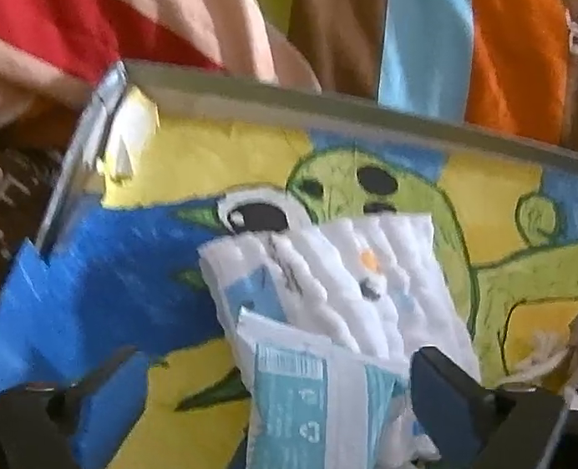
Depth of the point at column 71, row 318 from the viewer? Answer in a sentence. Along the camera's viewing axis, the point at column 71, row 318 is 10.4 inches out.
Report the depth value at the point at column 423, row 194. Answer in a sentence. From the lens, the point at column 423, row 194 is about 14.6 inches away.
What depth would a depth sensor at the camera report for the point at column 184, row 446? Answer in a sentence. The camera is separated from the point at column 184, row 446 by 9.9 inches.
